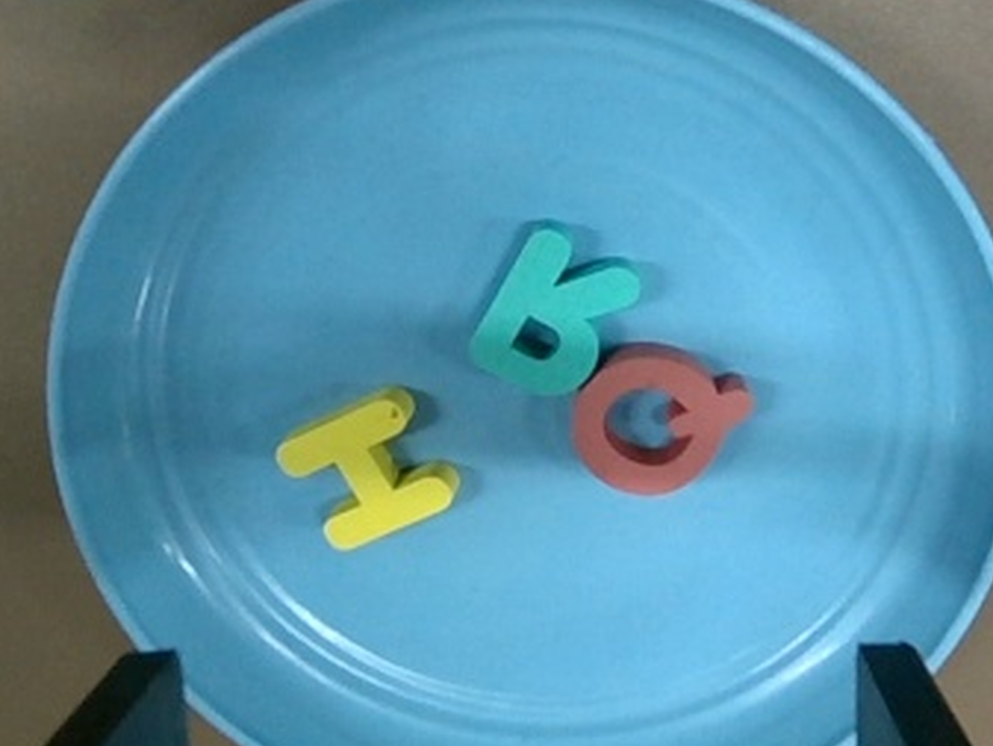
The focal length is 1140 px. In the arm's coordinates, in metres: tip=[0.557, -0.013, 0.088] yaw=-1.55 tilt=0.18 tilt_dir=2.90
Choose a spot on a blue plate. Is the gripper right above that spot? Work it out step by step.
Blue plate: pixel (564, 661)
Going straight down, the gripper lands at: (561, 420)
Error right in the picture ≈ 0.000 m
Error up in the picture ≈ -0.065 m
Picture right, in the arm's axes = (cos(yaw), sin(yaw)) = (cos(-1.55), sin(-1.55)) = (0.021, -1.000)
Picture up, in the arm's axes = (-sin(yaw), cos(yaw)) = (1.000, 0.021)
Move = error right * picture right + error up * picture up = 0.000 * (0.021, -1.000) + (-0.065) * (1.000, 0.021) = (-0.065, -0.001) m
New position = tip + move = (0.557, -0.013) + (-0.065, -0.001) = (0.492, -0.014) m
Length of the move = sqrt((-0.065)^2 + (-0.001)^2) = 0.065 m
Lined up (within 0.02 m)? 0.065 >= 0.02, so no
